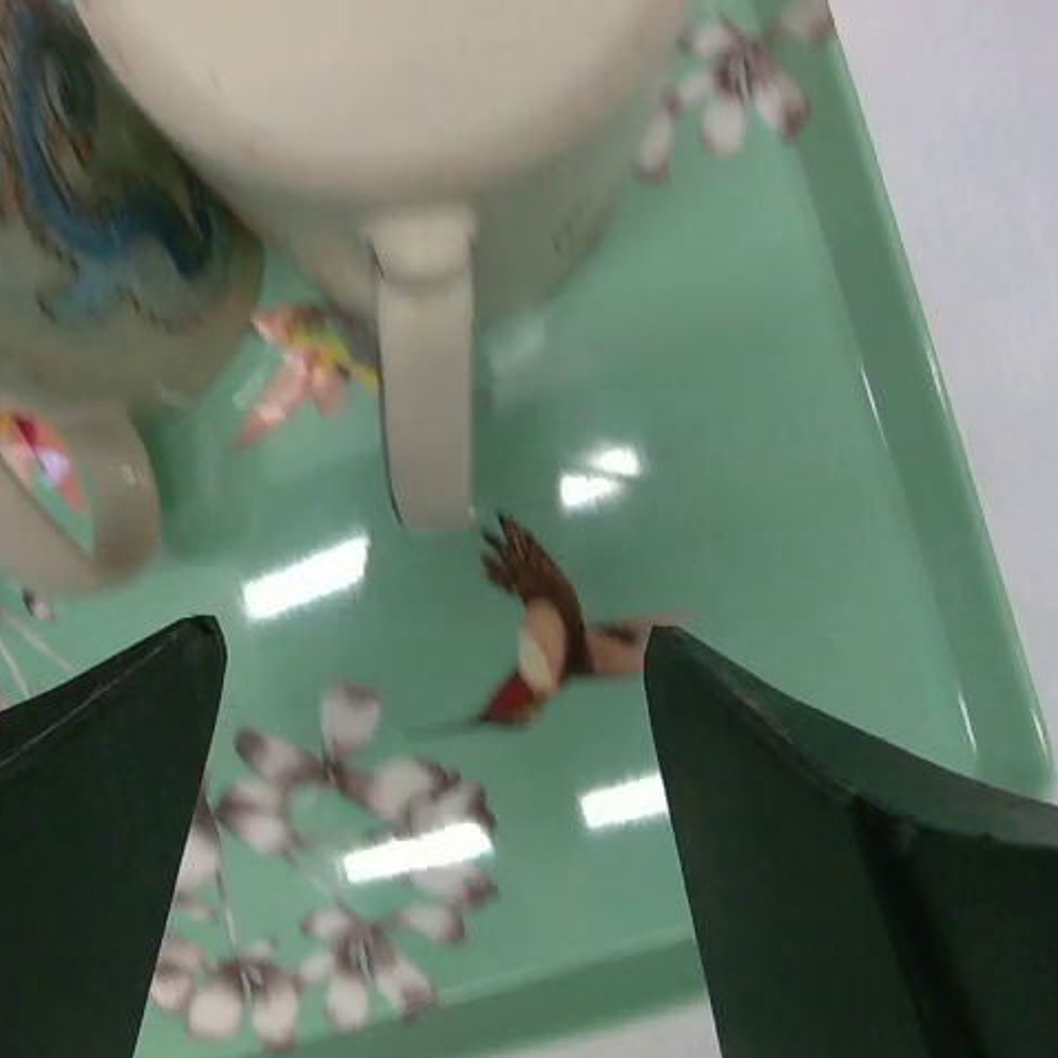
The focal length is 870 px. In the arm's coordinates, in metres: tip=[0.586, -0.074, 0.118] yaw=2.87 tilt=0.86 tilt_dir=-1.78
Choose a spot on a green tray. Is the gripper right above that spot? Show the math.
Green tray: at (716, 426)
Spot straight below the gripper: (466, 593)
Offset right in the image ≈ 0.067 m
Offset up in the image ≈ 0.047 m
Image right, in the arm's axes = (cos(yaw), sin(yaw)) = (cos(2.87), sin(2.87)) = (-0.963, 0.268)
Image up, in the arm's axes = (-sin(yaw), cos(yaw)) = (-0.268, -0.963)
Move = offset right · image right + offset up · image up = 0.067 · (-0.963, 0.268) + 0.047 · (-0.268, -0.963) = (-0.077, -0.027) m
Target = tip + move = (0.586, -0.074) + (-0.077, -0.027) = (0.509, -0.101) m
Length of the move = √((-0.077)² + (-0.027)²) = 0.082 m
Lined up (within 0.02 m)? 0.082 ≥ 0.02, so no
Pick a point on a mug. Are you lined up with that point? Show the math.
Mug: at (430, 153)
Spot straight below the gripper: (466, 593)
Offset right in the image ≈ 0.002 m
Offset up in the image ≈ 0.075 m
Image right, in the arm's axes = (cos(yaw), sin(yaw)) = (cos(2.87), sin(2.87)) = (-0.963, 0.268)
Image up, in the arm's axes = (-sin(yaw), cos(yaw)) = (-0.268, -0.963)
Move = offset right · image right + offset up · image up = 0.002 · (-0.963, 0.268) + 0.075 · (-0.268, -0.963) = (-0.022, -0.072) m
Target = tip + move = (0.586, -0.074) + (-0.022, -0.072) = (0.564, -0.146) m
Length of the move = √((-0.022)² + (-0.072)²) = 0.075 m
Lined up (within 0.02 m)? 0.075 ≥ 0.02, so no
